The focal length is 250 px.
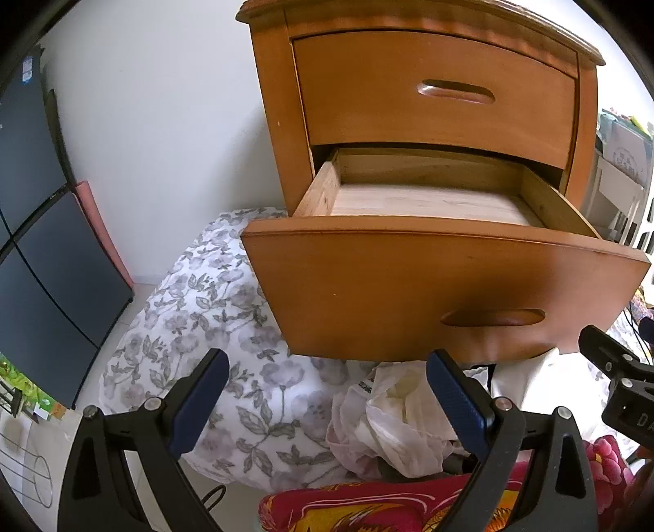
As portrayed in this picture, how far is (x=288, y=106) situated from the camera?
24.6 centimetres

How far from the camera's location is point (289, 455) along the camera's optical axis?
26.8 centimetres

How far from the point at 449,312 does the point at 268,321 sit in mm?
337

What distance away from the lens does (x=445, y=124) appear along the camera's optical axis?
0.760 ft

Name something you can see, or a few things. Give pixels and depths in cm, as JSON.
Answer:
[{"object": "pulled-out empty drawer", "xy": [429, 204], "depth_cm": 32.4}]

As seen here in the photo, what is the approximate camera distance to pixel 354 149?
359mm

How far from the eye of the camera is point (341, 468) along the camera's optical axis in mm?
249

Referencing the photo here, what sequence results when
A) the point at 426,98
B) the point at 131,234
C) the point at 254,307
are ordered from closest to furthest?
the point at 426,98 → the point at 254,307 → the point at 131,234

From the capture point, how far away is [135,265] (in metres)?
1.191

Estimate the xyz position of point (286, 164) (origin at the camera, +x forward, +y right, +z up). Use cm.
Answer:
(30.3, -5.3, 15.4)

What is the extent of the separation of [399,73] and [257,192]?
64.2 centimetres

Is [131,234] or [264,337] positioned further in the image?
[131,234]

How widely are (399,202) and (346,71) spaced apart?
192 mm

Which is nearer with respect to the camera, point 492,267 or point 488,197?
point 492,267

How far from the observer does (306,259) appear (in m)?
0.156

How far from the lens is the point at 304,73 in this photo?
0.219 metres

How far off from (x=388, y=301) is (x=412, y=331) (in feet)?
0.132

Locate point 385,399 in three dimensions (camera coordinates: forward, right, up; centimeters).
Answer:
(20.2, 5.2, -10.5)
